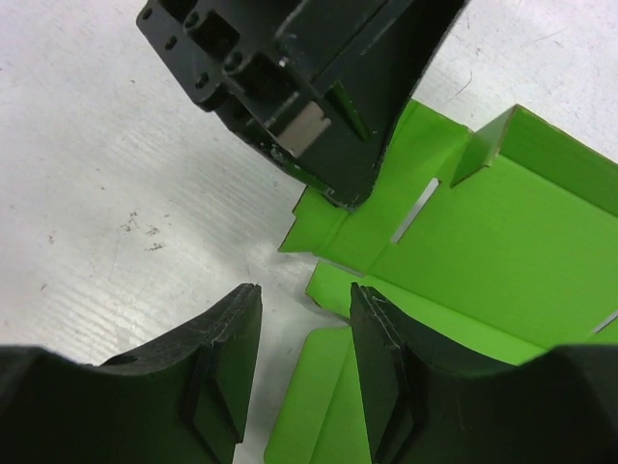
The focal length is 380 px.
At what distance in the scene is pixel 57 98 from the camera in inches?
7.17

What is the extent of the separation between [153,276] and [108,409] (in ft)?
0.470

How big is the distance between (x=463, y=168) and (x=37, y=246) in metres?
0.186

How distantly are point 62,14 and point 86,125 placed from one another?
5.9 centimetres

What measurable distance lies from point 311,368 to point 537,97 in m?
0.211

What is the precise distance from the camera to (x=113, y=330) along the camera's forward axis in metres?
0.171

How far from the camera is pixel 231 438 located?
98 millimetres

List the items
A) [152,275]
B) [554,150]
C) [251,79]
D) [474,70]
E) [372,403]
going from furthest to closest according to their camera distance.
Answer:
[474,70] → [152,275] → [554,150] → [372,403] → [251,79]

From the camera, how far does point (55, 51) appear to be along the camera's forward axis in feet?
0.608

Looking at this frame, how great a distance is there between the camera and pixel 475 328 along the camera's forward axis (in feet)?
0.605

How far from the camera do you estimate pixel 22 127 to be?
0.177m

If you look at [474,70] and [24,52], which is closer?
[24,52]

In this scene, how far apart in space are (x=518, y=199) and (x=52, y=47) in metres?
0.228

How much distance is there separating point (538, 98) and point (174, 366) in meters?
0.259

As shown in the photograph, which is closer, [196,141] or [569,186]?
[569,186]

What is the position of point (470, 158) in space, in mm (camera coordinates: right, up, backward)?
(60, 26, -138)

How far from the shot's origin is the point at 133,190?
182mm

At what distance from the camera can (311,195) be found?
0.148 metres

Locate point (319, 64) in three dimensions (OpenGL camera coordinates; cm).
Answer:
(0.2, 2.9, -6.7)

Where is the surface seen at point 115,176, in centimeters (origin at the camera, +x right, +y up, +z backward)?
(-9.2, 2.6, -18.2)

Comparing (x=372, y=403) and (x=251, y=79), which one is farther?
(x=372, y=403)

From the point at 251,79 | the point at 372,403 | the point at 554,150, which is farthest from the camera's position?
the point at 554,150

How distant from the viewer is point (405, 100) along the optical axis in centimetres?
11.9
